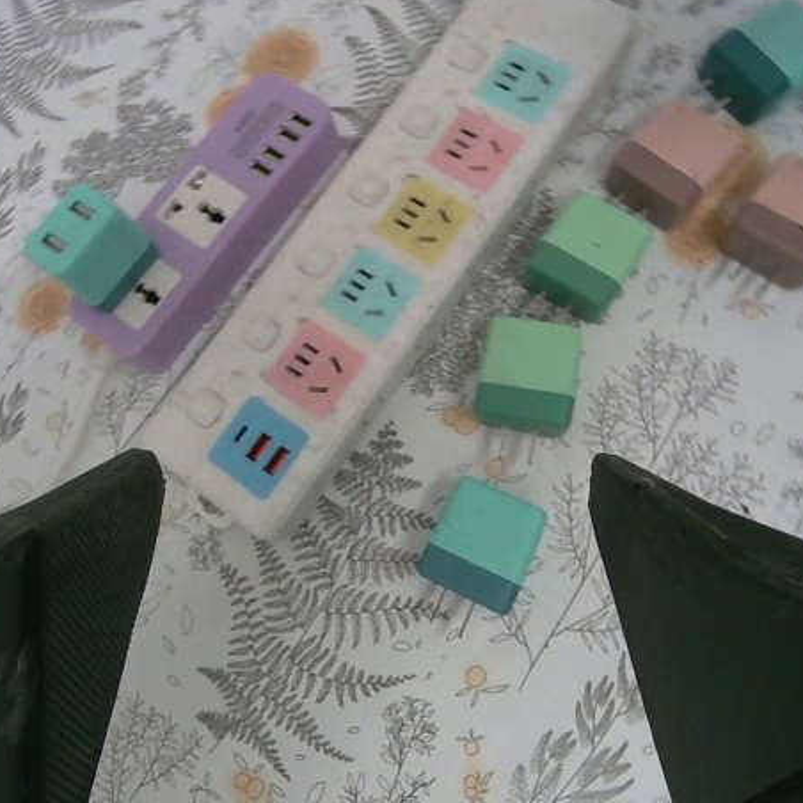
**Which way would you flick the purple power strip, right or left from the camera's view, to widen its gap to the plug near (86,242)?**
right

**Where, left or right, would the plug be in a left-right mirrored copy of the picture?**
right

